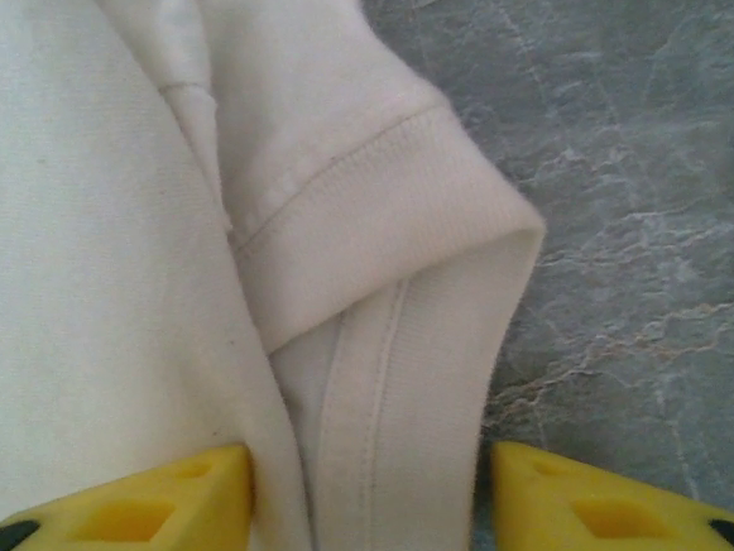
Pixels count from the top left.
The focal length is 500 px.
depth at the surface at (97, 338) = 9 centimeters
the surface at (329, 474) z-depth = 9 centimeters
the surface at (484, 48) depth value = 9 centimeters
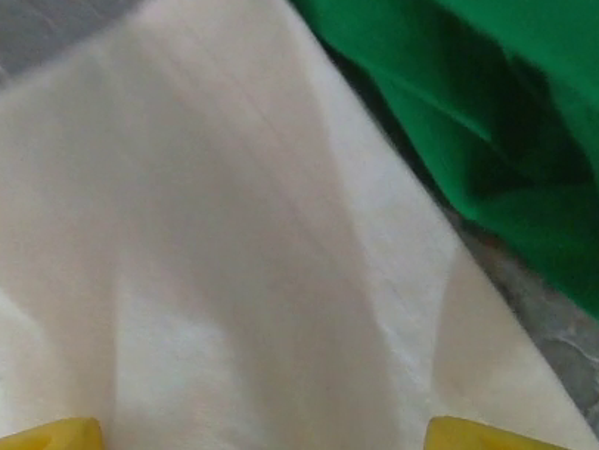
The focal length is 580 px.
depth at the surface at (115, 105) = 10 centimeters
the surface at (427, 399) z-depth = 10 centimeters
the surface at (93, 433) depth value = 9 centimeters
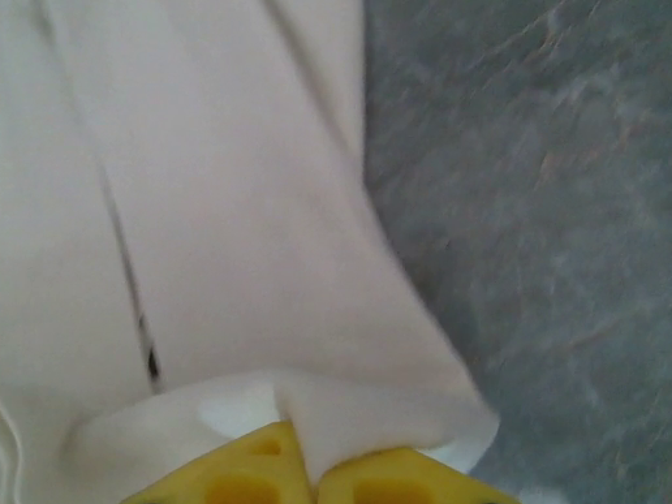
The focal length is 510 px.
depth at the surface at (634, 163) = 20 centimeters
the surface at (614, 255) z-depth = 20 centimeters
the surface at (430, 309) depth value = 21 centimeters
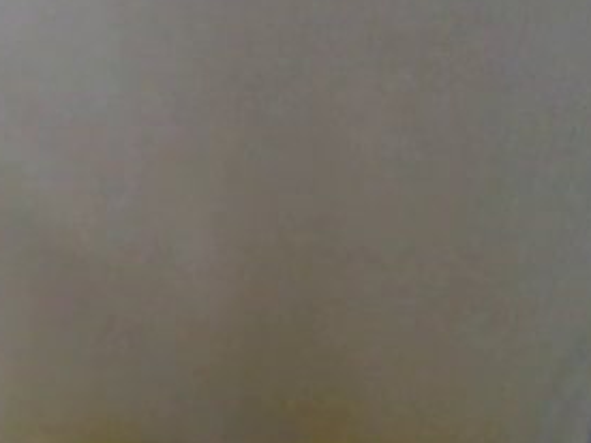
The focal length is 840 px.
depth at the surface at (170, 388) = 9 centimeters
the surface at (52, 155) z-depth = 9 centimeters
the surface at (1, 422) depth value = 10 centimeters
